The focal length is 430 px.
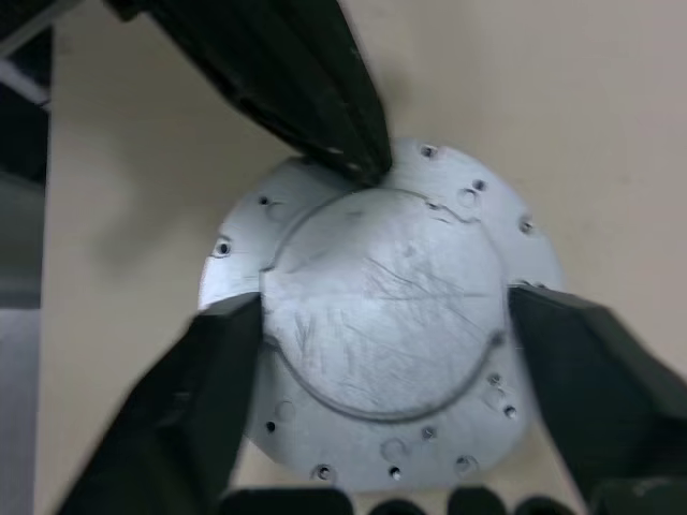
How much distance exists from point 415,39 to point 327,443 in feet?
0.49

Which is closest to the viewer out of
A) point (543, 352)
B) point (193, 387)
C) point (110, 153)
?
point (193, 387)

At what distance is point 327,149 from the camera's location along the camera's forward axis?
0.344 ft

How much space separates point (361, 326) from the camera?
9.9cm

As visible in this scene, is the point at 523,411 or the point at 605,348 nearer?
the point at 605,348

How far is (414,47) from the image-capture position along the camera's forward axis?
6.40 inches

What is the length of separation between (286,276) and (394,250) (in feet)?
0.09

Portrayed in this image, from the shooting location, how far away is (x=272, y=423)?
99 millimetres

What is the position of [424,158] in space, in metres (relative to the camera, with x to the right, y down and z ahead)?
(0.022, -0.026, 0.108)

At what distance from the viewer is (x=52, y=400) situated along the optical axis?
13.7 centimetres

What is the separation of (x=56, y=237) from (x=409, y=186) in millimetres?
124

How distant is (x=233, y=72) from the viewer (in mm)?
90

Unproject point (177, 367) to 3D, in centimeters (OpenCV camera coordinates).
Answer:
(-2.6, 1.8, 6.7)

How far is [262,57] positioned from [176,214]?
76 mm

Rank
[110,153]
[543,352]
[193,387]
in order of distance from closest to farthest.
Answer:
[193,387] < [543,352] < [110,153]

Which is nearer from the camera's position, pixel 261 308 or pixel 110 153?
pixel 261 308

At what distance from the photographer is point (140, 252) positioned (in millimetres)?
144

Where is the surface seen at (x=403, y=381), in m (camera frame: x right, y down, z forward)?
(0.015, 0.028, 0.096)

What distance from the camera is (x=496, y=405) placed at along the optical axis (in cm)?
9.6

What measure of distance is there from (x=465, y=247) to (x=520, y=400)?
0.04 meters

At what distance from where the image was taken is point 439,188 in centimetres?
10.6

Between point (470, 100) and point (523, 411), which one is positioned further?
point (470, 100)
